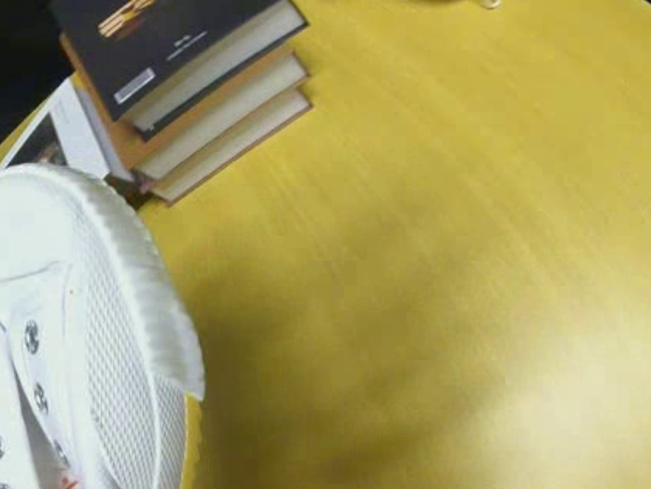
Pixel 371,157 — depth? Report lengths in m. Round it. Roughly 0.40 m.
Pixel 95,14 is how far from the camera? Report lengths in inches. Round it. Roughly 16 in.
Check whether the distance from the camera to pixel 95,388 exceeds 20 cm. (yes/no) No.
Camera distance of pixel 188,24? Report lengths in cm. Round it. Roughly 36 cm.
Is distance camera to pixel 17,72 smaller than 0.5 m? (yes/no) No.
